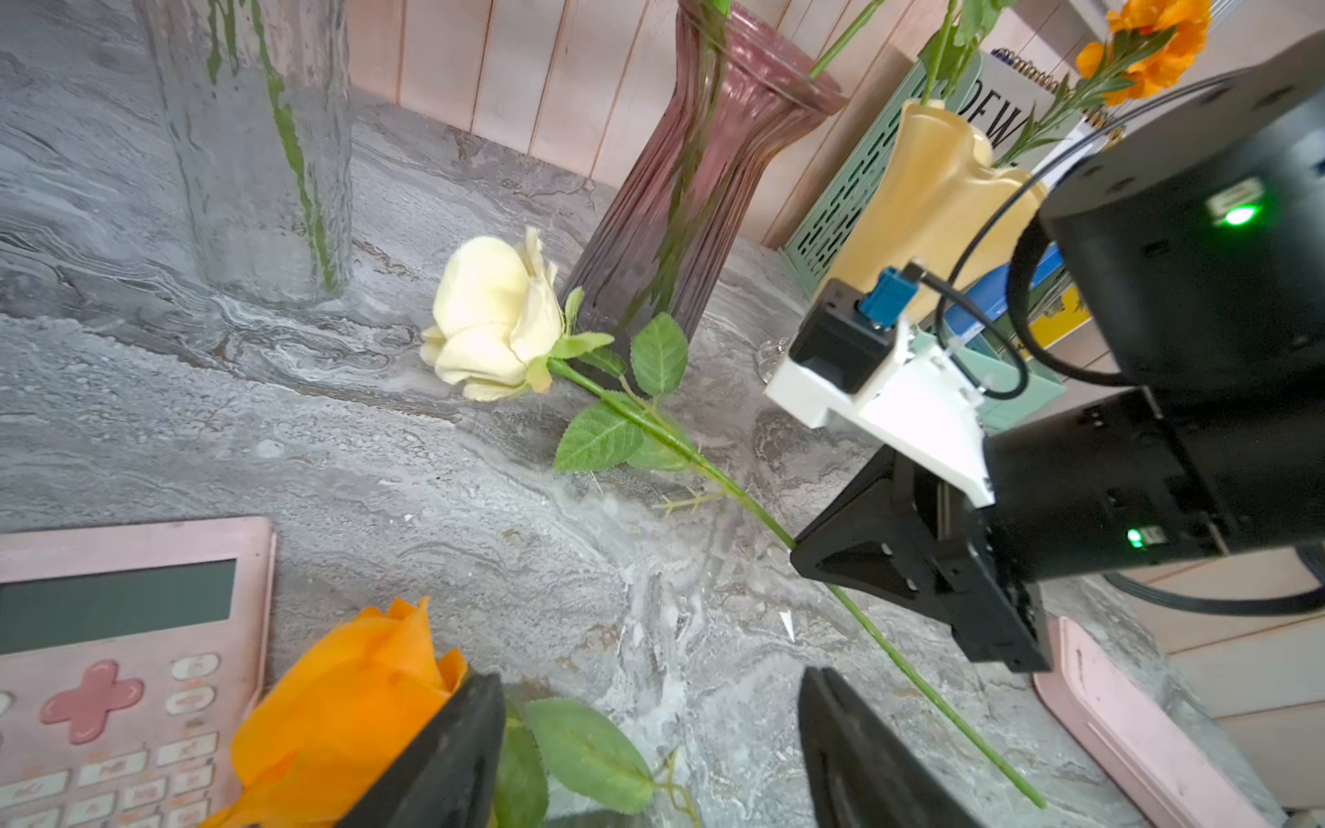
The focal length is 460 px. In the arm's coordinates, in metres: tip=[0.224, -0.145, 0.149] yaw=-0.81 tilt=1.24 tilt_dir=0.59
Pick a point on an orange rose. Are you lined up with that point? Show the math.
Orange rose: at (344, 723)
Where the gripper would land if lowered vertically: (529, 760)
Offset right in the picture ≈ -0.059 m
Offset up in the picture ≈ 0.004 m
Picture right, in the arm's axes = (cos(yaw), sin(yaw)) = (cos(-0.81), sin(-0.81)) = (0.689, -0.724)
Picture up, in the arm's axes = (-sin(yaw), cos(yaw)) = (0.724, 0.689)
Move = offset right × picture right + offset up × picture up = -0.059 × (0.689, -0.724) + 0.004 × (0.724, 0.689) = (-0.038, 0.045) m
Target = tip + move = (0.224, -0.145) + (-0.038, 0.045) = (0.186, -0.100) m
Length of the move = √((-0.038)² + 0.045²) = 0.059 m
Lined up (within 0.02 m)? 0.059 ≥ 0.02, so no
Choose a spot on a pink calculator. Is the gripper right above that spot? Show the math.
Pink calculator: at (108, 646)
Where the gripper would land if lowered vertically: (529, 760)
Offset right in the picture ≈ -0.139 m
Offset up in the picture ≈ 0.026 m
Picture right, in the arm's axes = (cos(yaw), sin(yaw)) = (cos(-0.81), sin(-0.81)) = (0.689, -0.724)
Picture up, in the arm's axes = (-sin(yaw), cos(yaw)) = (0.724, 0.689)
Move = offset right × picture right + offset up × picture up = -0.139 × (0.689, -0.724) + 0.026 × (0.724, 0.689) = (-0.077, 0.119) m
Target = tip + move = (0.224, -0.145) + (-0.077, 0.119) = (0.147, -0.026) m
Length of the move = √((-0.077)² + 0.119²) = 0.142 m
Lined up (within 0.02 m)? 0.142 ≥ 0.02, so no
